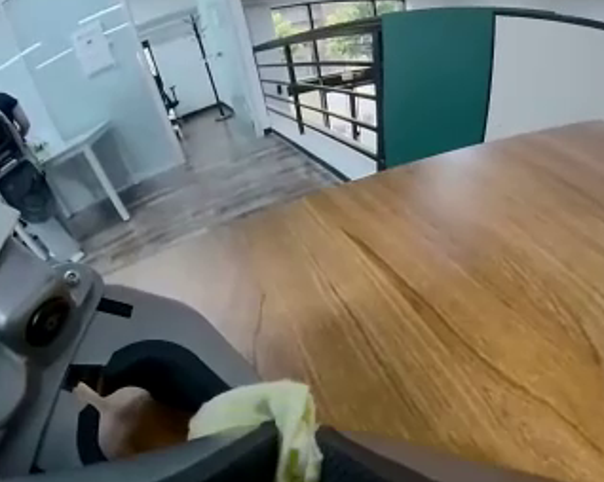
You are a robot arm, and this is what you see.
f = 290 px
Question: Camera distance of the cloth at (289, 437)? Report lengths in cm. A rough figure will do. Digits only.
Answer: 9

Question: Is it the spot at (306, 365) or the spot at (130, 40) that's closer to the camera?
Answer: spot at (306, 365)

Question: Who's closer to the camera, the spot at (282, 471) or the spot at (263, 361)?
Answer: spot at (282, 471)

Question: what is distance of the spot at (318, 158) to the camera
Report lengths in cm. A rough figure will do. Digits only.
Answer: 243

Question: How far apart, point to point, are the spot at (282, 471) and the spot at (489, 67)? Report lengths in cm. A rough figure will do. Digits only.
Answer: 109

